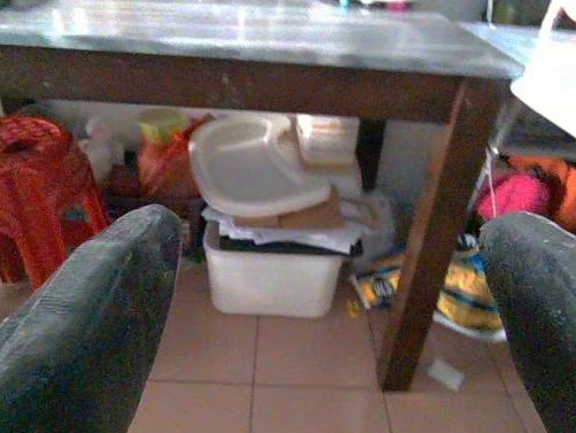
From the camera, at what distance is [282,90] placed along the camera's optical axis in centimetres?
61.8

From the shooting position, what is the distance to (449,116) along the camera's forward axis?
25.40 inches

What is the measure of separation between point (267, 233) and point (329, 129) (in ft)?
1.063

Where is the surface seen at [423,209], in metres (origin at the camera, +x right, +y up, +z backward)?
(0.220, 0.012, -0.750)

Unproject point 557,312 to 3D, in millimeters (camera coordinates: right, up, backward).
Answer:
(42, -15, -72)

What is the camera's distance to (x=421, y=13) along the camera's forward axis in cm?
86.4

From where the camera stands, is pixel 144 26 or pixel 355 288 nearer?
pixel 144 26

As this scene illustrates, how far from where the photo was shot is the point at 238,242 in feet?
3.366

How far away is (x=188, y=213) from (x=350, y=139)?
46.5 cm

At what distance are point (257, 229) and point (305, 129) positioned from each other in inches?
12.81

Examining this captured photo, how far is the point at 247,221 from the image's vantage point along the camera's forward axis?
1.023m

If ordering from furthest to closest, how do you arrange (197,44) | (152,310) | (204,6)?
(204,6) → (197,44) → (152,310)

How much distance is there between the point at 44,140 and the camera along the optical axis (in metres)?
0.874

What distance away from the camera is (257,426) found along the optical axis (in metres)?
0.920

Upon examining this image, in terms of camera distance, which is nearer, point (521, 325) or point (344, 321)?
point (521, 325)

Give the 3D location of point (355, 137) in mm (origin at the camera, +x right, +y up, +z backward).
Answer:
(169, 199, -1158)

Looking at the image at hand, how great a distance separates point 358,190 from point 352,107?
0.537 m

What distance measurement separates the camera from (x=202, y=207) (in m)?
1.239

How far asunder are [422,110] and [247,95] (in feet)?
0.799

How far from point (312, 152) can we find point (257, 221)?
26.7 centimetres

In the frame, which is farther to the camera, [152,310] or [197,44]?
[197,44]

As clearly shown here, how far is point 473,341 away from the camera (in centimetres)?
113.1

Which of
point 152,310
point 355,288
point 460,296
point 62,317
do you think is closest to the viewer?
point 62,317
